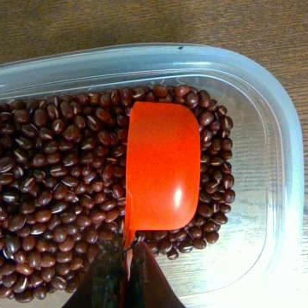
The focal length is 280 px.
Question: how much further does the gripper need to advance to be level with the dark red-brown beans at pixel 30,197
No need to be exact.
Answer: 3 centimeters

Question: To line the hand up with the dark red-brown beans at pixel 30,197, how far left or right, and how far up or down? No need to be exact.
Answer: left: 4 centimeters / up: 0 centimeters

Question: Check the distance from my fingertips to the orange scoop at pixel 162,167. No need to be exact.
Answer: 4 centimeters

